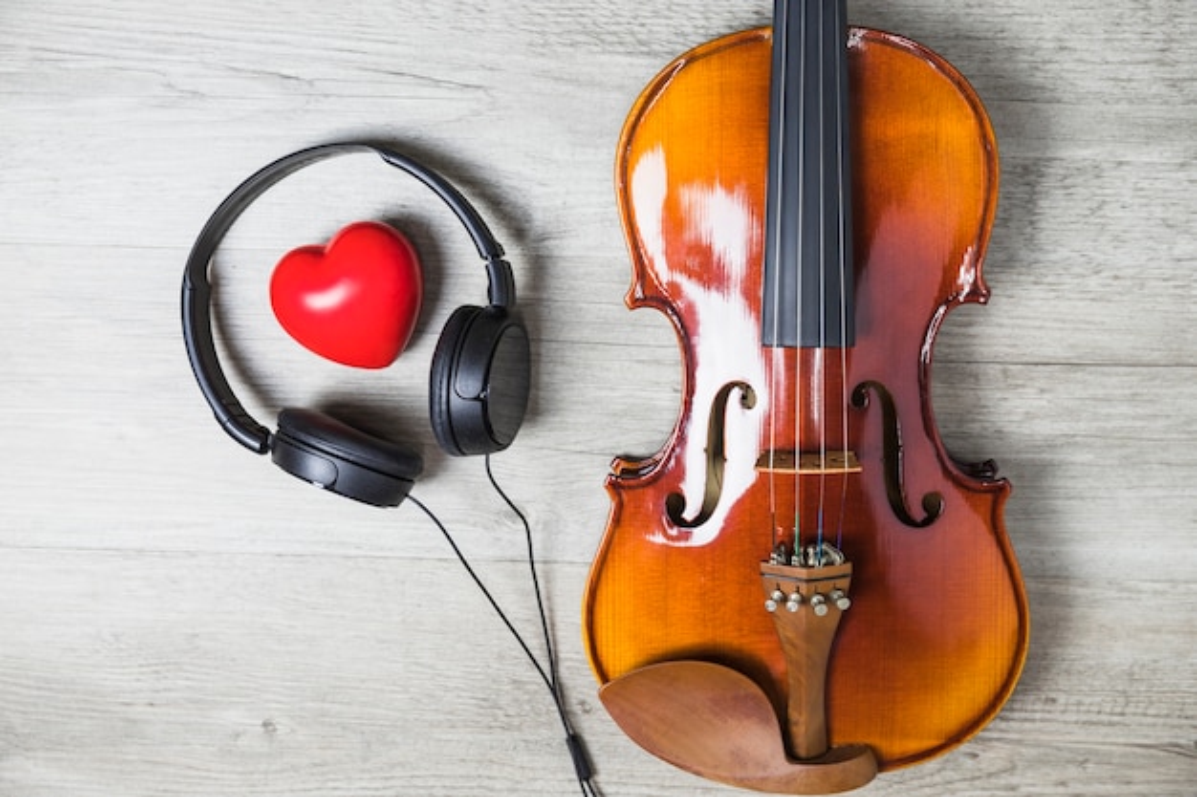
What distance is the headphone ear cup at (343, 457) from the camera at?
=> 24.6 inches
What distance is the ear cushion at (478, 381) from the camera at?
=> 24.1 inches
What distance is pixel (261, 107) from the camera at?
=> 26.8 inches
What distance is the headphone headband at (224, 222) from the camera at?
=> 26.0 inches
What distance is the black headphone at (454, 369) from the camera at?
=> 24.2 inches
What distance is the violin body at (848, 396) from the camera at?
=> 23.3 inches
